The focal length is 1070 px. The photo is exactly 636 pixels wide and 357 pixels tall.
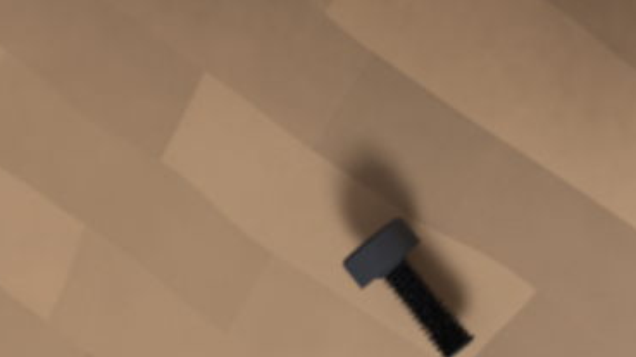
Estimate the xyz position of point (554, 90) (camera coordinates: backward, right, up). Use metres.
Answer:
(-0.201, 0.045, 0.017)

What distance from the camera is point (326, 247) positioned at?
0.222 meters

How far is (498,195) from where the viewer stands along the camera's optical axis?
20.7 cm

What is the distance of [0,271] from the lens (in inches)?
9.93

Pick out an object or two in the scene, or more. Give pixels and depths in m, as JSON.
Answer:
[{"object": "bolt", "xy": [409, 285], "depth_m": 0.205}]

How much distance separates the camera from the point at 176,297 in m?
0.236

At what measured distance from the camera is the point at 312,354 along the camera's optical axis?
0.227m

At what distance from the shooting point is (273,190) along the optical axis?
224 mm

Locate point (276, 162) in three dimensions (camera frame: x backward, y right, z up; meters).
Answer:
(-0.223, -0.009, 0.003)

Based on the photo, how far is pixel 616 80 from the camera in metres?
0.197

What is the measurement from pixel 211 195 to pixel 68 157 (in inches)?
1.42

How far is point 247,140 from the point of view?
225 millimetres
